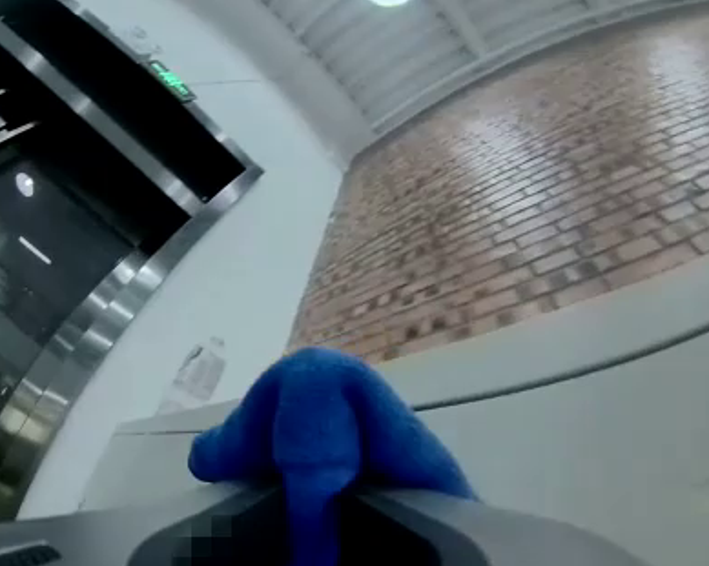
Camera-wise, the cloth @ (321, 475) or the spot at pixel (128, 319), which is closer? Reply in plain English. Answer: Closer: the cloth @ (321, 475)
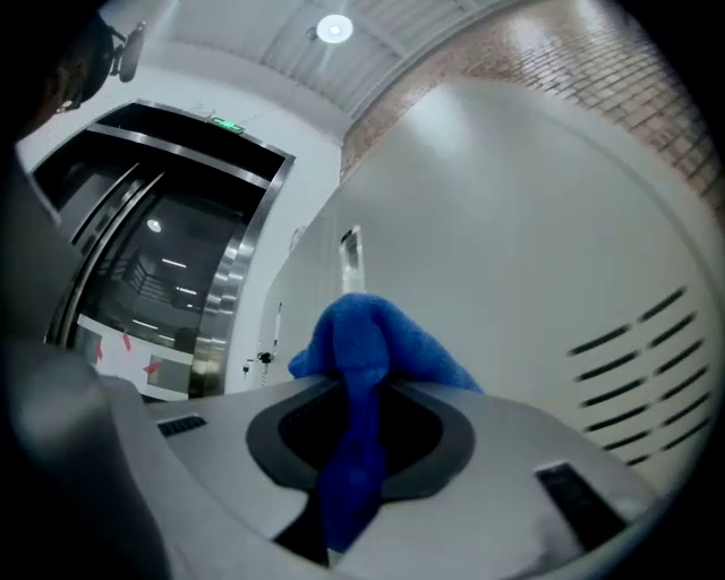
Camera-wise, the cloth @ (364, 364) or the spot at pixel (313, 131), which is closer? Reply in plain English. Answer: Closer: the cloth @ (364, 364)
